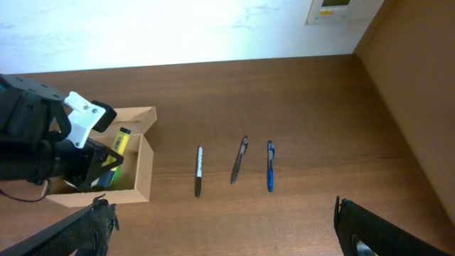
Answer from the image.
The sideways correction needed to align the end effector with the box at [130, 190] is 0.198 metres to the left.
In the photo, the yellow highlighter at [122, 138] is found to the left of the gripper.
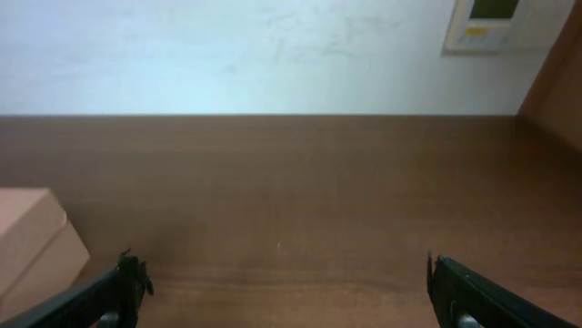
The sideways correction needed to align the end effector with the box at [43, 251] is 0.223 metres to the left.
